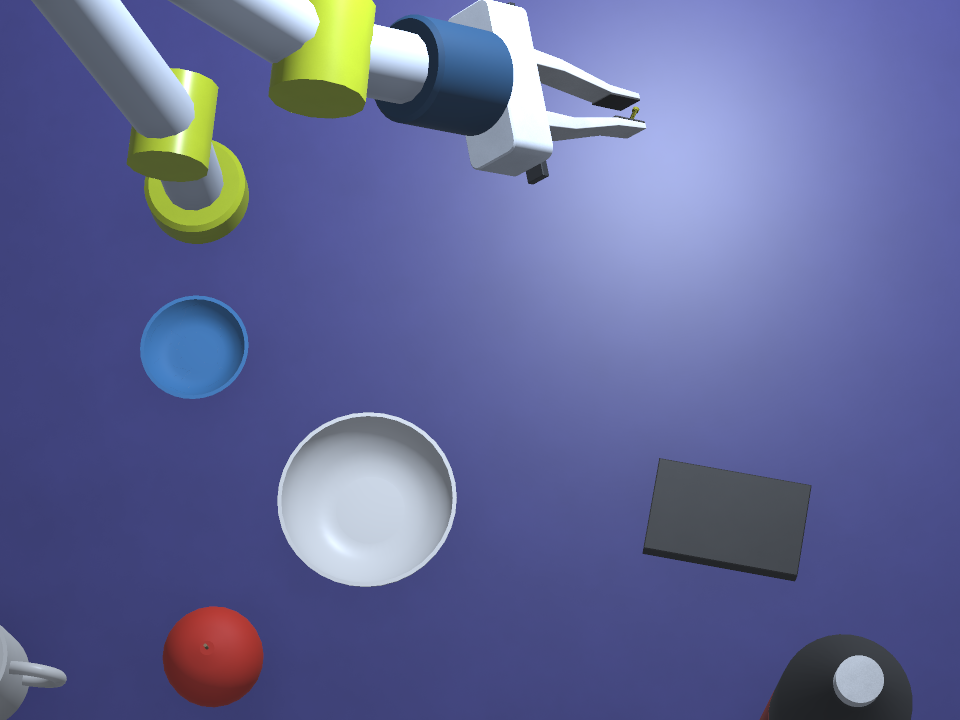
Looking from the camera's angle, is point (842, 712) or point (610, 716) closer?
point (842, 712)

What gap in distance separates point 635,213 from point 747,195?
0.299 feet

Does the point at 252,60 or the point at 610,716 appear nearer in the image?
the point at 610,716

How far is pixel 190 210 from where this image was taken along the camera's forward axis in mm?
1945

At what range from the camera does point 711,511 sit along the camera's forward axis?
1875mm

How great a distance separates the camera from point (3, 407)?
1936 millimetres

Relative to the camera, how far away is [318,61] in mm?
1515

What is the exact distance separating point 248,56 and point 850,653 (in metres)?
0.751

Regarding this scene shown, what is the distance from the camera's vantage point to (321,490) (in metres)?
1.902

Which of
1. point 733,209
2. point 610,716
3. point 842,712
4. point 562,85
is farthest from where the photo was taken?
point 733,209

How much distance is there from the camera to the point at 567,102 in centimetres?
200.2

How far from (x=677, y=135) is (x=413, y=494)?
1.200 feet

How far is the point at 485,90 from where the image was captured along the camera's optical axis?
1603 millimetres

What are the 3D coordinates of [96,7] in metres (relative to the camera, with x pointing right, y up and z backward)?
(-0.253, 0.232, -1.625)

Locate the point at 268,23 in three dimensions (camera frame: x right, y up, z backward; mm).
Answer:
(-129, 206, -1506)

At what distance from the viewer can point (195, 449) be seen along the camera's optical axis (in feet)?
6.305

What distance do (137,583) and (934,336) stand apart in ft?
2.130
